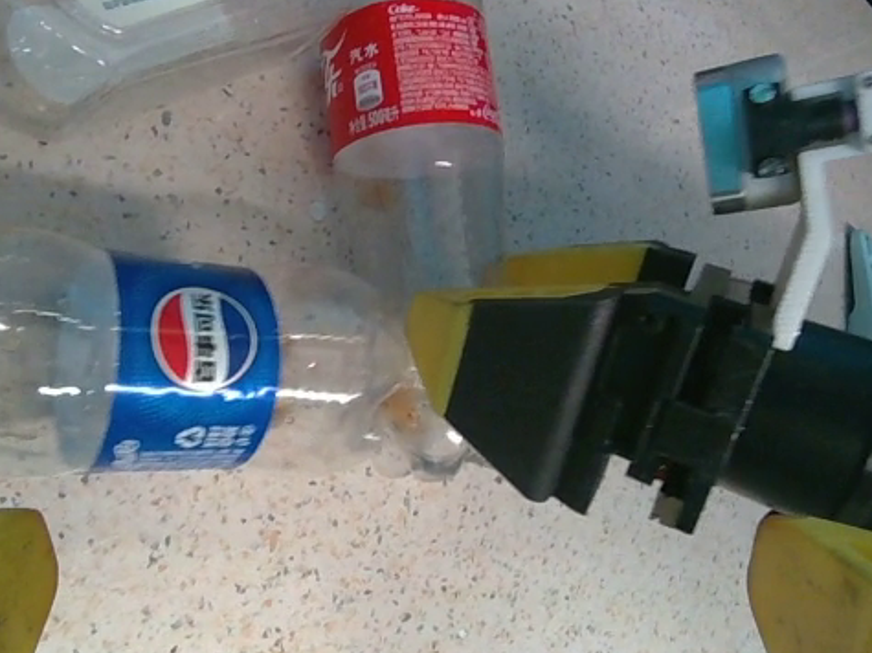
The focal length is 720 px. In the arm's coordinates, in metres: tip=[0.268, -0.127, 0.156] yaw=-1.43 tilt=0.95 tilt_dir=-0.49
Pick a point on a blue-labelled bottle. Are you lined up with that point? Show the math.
Blue-labelled bottle: at (171, 349)
Where the gripper would land if it went straight down: (79, 503)
Offset right in the image ≈ 0.000 m
Offset up in the image ≈ 0.037 m
Image right, in the arm's axes = (cos(yaw), sin(yaw)) = (cos(-1.43), sin(-1.43)) = (0.140, -0.990)
Image up, in the arm's axes = (-sin(yaw), cos(yaw)) = (0.990, 0.140)
Move = offset right · image right + offset up · image up = 0.000 · (0.140, -0.990) + 0.037 · (0.990, 0.140) = (0.037, 0.005) m
New position = tip + move = (0.268, -0.127) + (0.037, 0.005) = (0.305, -0.122) m
Distance to move = √(0.037² + 0.005²) = 0.037 m
Lined up (within 0.02 m)? 0.037 ≥ 0.02, so no
